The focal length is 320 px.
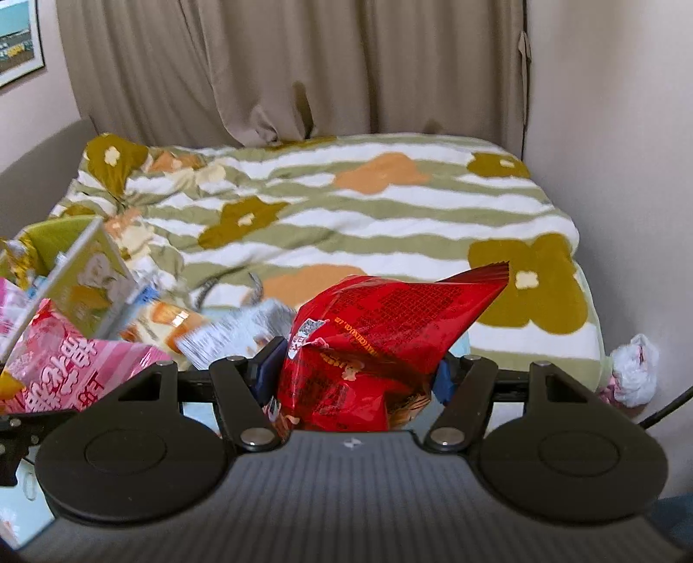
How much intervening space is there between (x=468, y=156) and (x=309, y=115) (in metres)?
0.667

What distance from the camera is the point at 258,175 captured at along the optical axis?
1041mm

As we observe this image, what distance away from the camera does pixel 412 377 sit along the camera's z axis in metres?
0.106

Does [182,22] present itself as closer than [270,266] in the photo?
No

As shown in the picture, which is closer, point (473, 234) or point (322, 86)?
point (473, 234)

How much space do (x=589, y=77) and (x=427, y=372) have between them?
3.204ft

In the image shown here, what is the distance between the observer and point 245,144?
1.169 metres

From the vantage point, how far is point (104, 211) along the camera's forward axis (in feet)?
3.179

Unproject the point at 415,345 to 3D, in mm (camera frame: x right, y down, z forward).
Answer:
(22, 26, 104)

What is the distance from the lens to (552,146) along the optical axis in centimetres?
90.9

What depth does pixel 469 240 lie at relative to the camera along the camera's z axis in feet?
2.209

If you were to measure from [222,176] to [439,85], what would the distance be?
2.936 ft

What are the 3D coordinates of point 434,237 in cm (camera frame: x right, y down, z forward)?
(18.4, -6.6, 70.0)

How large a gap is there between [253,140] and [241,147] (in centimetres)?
19.8

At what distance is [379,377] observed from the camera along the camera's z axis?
10.5 cm

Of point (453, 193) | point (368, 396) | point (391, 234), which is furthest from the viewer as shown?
point (453, 193)

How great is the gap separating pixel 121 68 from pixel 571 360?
1.978m

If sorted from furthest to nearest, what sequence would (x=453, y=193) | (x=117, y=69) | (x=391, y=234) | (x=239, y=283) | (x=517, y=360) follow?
(x=117, y=69), (x=453, y=193), (x=391, y=234), (x=239, y=283), (x=517, y=360)

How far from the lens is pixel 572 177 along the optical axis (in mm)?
806

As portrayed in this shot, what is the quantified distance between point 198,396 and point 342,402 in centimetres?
4.7

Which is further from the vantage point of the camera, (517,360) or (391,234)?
(391,234)

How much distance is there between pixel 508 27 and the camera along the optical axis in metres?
0.869

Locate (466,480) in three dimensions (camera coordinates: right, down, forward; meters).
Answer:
(0.020, 0.036, 0.043)
